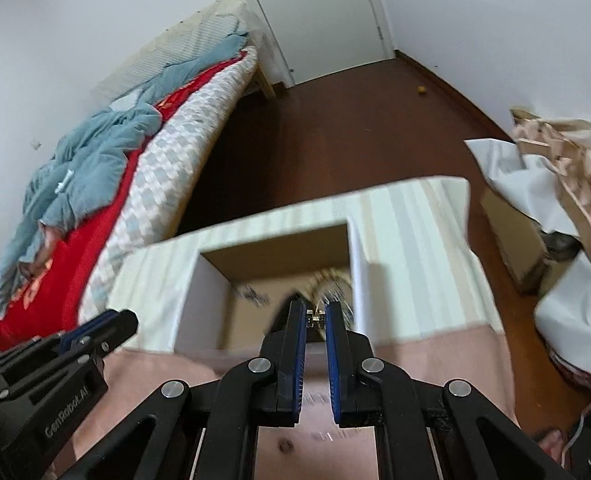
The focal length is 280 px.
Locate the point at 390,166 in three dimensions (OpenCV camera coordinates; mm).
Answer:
(376, -294, 1054)

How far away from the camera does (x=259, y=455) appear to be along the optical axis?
20.8cm

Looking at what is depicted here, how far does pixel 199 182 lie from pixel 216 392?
1.610 m

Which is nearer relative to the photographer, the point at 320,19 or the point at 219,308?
the point at 219,308

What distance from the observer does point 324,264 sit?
1.013ft

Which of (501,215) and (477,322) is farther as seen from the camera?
(501,215)

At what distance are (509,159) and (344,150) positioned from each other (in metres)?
0.768

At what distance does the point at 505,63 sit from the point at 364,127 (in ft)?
2.548

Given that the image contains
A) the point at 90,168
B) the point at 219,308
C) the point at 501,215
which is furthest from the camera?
the point at 90,168

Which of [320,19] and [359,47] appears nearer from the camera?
[320,19]

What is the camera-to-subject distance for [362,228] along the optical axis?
334 millimetres

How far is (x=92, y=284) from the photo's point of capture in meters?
0.442

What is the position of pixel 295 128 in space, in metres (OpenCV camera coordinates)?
(-0.005, -0.636, 1.532)

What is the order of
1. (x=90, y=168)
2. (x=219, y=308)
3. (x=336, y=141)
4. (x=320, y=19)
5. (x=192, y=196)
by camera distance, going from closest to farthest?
(x=219, y=308)
(x=90, y=168)
(x=336, y=141)
(x=192, y=196)
(x=320, y=19)

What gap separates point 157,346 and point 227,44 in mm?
1883

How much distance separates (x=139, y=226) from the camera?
1.834 feet

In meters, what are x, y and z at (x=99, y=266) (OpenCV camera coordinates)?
(-0.399, 0.055, 0.470)

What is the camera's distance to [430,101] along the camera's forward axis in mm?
1264

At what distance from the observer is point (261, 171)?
1354mm

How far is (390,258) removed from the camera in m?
0.294

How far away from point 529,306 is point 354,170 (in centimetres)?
82.7

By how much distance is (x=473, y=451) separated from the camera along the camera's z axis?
3.7cm
